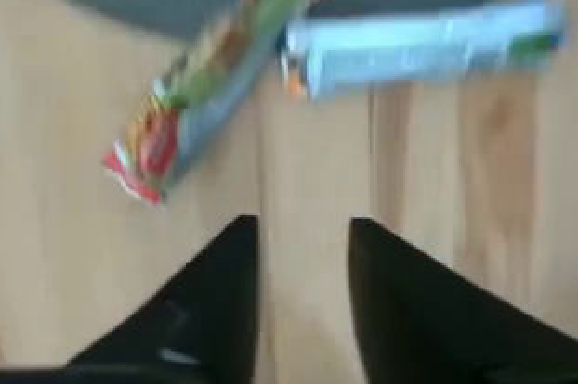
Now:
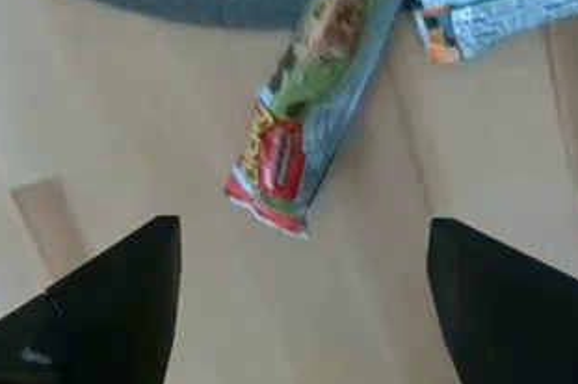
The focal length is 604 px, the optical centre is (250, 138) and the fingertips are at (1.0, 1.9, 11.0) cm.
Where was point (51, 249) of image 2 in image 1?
out of view
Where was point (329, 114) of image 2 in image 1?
[203, 115]
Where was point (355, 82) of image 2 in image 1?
[227, 95]
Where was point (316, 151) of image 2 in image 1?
[186, 143]
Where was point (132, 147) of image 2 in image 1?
[30, 109]
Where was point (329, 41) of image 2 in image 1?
[216, 59]
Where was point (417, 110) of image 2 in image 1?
[269, 127]
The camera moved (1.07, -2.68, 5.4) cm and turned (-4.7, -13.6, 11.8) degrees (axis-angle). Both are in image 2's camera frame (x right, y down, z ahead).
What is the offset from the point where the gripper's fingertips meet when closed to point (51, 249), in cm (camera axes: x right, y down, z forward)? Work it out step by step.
In image 1: out of view, so can't triangulate
Depth by eye ≈ 26.3 cm
Right of the camera = (x - centre x) · depth / focal length = (51 - 250) · 26.3 / 604 = -8.7 cm
Down from the camera = (y - centre y) · depth / focal length = (249 - 138) · 26.3 / 604 = 4.8 cm
Offset = (right, down, depth) - fingertips = (-8.7, 4.8, 26.3) - (1.0, 1.9, 11.0) = (-9.7, 2.9, 15.3) cm
Between the fingers? no
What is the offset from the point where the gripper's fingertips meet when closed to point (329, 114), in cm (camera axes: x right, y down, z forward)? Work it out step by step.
In image 1: (203, 115)
Lens distortion: small
Without the rotation = (203, 115) rotated by (4.7, 13.6, -11.8) degrees = (338, 60)
Shift in y = 60 - 114 = -54 px
Pixels from centre = 60 - 138 = -78 px
Depth = (focal length · move down - pixels from centre · move ahead) / shift = (604 · (-2.68) - (-78) · 5.4) / (-54) = (-1618.72 - (-421.2)) / (-54) = -1197.52 / (-54) = 22.2 cm
Right of the camera = (x - centre x) · depth / focal length = (329 - 250) · 22.2 / 604 = 2.9 cm
Down from the camera = (y - centre y) · depth / focal length = (114 - 138) · 22.2 / 604 = -0.9 cm
Offset = (right, down, depth) - fingertips = (2.9, -0.9, 22.2) - (1.0, 1.9, 11.0) = (1.9, -2.8, 11.2) cm
Between the fingers? no
